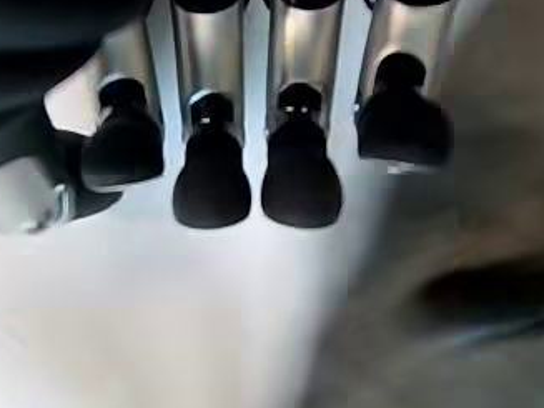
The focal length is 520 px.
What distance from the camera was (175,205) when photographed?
93mm

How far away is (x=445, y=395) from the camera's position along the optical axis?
45.7cm

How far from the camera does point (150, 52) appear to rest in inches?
4.43

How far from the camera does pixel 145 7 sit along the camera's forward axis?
67mm

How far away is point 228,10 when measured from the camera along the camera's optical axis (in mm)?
110

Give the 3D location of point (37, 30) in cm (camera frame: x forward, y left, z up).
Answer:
(5.6, 2.6, 1.9)

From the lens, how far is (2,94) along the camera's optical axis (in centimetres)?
5.8

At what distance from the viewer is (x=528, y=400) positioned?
17.39 inches

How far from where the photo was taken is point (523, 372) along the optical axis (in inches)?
17.46

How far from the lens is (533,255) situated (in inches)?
17.51

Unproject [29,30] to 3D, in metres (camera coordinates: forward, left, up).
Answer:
(0.055, 0.027, 0.019)
